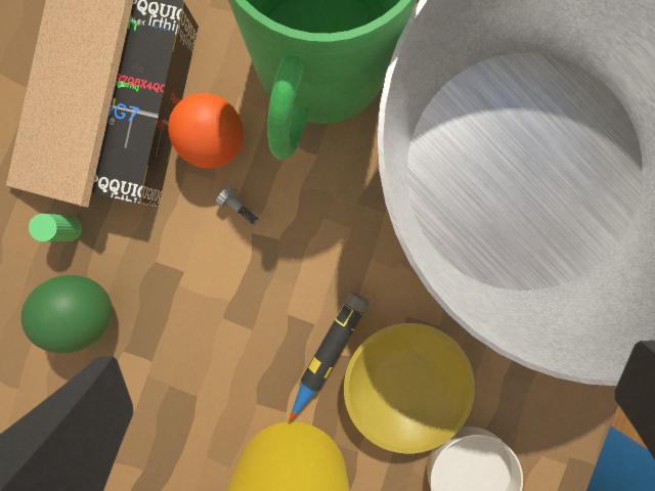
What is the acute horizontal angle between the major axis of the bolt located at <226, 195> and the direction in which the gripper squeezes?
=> 42 degrees
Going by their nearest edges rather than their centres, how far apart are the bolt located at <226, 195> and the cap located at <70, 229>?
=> 8.9 cm
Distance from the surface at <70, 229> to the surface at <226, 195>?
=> 9.9 cm
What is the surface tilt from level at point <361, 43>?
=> 90 degrees
